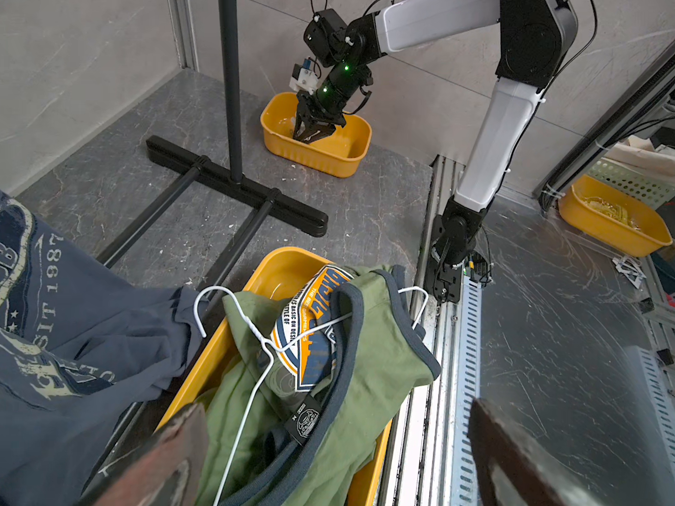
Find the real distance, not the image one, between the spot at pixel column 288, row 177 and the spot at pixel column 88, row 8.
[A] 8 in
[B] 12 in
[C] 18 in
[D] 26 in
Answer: [C] 18 in
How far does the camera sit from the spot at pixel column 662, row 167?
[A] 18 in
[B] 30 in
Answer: [B] 30 in
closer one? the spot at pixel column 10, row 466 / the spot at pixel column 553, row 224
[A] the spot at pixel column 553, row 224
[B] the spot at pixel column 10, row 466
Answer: [B] the spot at pixel column 10, row 466
